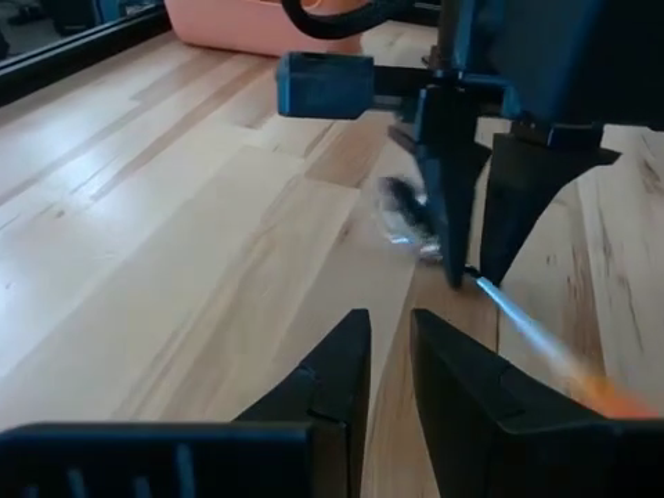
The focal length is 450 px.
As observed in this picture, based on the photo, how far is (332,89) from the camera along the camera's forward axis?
16.2 centimetres

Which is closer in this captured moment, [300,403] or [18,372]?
[300,403]

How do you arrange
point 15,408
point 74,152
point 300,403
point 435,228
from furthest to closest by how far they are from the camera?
point 74,152 > point 435,228 > point 15,408 > point 300,403

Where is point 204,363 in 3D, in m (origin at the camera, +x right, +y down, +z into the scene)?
(-0.050, 0.045, 0.178)

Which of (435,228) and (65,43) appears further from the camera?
(65,43)

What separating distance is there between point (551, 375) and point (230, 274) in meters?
0.148

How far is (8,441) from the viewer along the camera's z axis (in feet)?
0.116

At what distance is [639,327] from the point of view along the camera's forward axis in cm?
19.7

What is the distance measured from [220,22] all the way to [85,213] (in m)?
0.258

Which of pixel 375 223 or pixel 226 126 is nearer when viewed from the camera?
pixel 375 223

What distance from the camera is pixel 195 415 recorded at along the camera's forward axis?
0.162 meters

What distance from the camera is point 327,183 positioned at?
0.277 metres

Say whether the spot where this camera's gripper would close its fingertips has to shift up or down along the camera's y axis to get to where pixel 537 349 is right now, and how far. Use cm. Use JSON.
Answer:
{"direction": "down", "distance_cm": 2.3}

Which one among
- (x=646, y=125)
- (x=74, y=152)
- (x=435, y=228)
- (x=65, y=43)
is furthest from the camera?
(x=65, y=43)

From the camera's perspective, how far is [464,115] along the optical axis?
0.177 metres

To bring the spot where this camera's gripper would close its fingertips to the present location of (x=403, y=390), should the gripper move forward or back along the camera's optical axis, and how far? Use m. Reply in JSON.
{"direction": "forward", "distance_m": 0.062}

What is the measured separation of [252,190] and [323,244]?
64 mm

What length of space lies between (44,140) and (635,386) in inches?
14.22

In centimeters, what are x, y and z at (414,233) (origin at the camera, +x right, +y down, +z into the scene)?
(4.1, -0.8, 22.1)

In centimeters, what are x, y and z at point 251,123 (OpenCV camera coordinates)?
(-5.9, -9.2, 33.2)

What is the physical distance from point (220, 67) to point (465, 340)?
39.8 cm

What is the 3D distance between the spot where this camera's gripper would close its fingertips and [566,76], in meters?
0.078

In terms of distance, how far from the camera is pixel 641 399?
170 millimetres

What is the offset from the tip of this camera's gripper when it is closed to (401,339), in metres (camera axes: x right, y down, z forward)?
(0.015, 0.018, 0.081)

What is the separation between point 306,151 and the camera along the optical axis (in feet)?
1.004

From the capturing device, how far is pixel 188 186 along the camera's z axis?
0.269 meters

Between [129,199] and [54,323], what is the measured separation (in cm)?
8.9
